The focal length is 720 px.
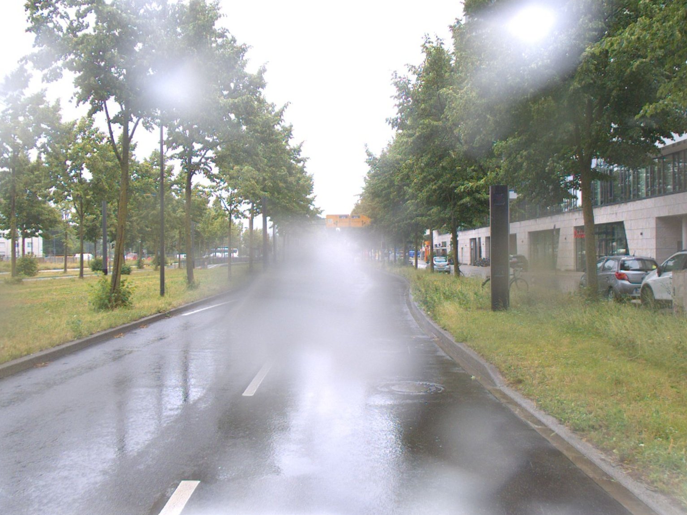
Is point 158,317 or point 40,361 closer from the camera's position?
point 40,361

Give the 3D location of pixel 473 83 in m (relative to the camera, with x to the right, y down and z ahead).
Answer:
(2.83, -3.59, 15.59)

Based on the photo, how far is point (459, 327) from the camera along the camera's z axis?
13.4 meters

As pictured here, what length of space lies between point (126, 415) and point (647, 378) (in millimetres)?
5427

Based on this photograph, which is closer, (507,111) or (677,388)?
(677,388)

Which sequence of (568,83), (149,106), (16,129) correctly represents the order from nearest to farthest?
1. (568,83)
2. (149,106)
3. (16,129)

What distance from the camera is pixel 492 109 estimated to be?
52.9 feet

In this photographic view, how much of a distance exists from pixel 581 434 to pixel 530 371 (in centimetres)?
242

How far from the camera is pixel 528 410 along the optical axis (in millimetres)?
7157

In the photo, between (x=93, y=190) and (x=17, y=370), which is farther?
(x=93, y=190)

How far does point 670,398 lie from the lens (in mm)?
6988

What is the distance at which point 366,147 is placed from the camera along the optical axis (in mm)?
47940

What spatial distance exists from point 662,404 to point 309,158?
142ft

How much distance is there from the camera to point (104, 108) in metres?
16.5

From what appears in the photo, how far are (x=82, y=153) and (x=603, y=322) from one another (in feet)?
135

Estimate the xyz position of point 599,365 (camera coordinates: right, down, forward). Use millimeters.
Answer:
(3093, 1247, 8668)

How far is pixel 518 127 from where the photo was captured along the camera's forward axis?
1656 cm

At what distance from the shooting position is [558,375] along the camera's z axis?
837cm

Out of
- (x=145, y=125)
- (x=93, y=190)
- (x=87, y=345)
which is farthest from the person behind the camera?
(x=93, y=190)

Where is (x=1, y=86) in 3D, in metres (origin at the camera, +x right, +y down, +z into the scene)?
(-17.81, -8.47, 37.99)

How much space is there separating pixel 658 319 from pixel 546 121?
265 inches

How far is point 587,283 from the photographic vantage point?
17.9m

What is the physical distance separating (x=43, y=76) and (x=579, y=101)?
12.0 meters
